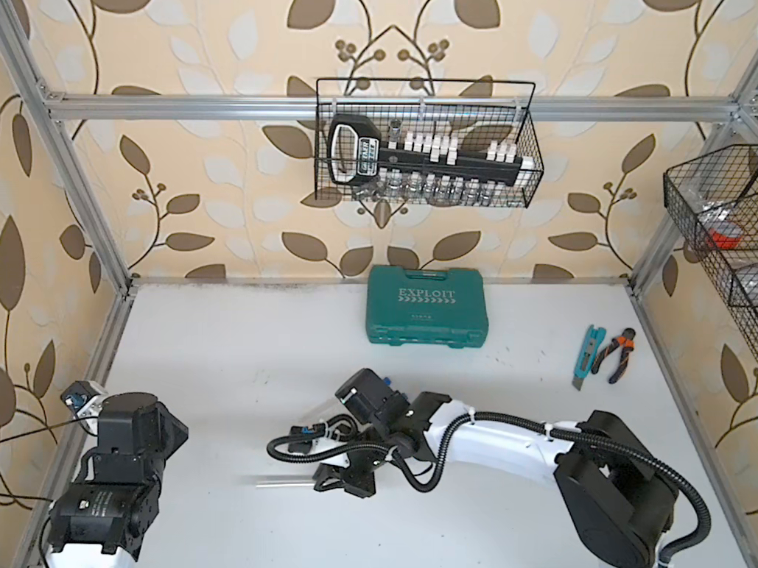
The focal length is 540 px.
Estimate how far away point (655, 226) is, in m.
1.151
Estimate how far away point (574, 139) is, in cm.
98.7
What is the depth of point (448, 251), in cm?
119.4
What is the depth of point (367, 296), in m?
1.165
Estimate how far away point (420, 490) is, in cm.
62.7
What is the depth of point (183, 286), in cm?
122.2
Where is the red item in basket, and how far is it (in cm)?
(726, 234), 82.1 cm
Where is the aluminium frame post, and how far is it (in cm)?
(743, 107), 91.0 cm
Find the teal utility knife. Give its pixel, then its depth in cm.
(587, 350), 109.5 cm
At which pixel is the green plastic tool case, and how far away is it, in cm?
(446, 305), 112.5 cm
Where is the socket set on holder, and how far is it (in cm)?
(356, 145), 84.7 cm
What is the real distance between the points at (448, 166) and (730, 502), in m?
0.766
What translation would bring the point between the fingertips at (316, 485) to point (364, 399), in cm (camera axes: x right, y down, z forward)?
7.1, -15.1, -13.0
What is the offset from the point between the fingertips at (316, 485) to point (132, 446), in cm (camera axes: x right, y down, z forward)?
-16.9, -12.5, -30.7
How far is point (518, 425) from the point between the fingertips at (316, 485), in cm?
39.2
